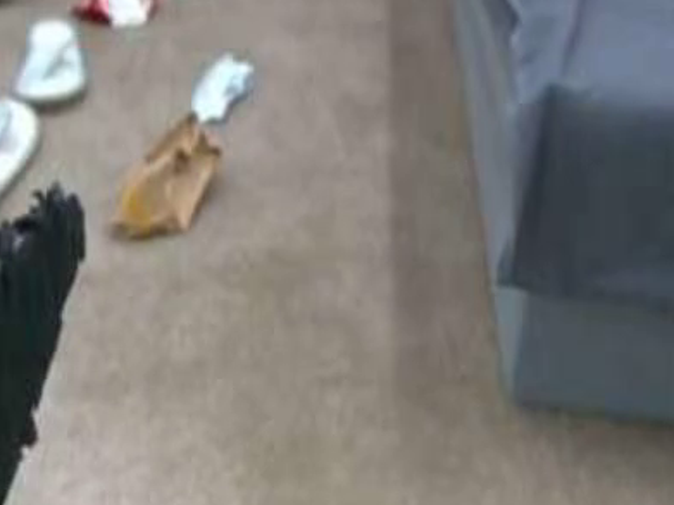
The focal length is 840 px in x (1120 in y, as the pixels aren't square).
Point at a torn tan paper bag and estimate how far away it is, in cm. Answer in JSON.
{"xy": [164, 190], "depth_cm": 106.9}
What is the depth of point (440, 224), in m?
1.143
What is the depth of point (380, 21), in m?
1.684
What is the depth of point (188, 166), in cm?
112.2
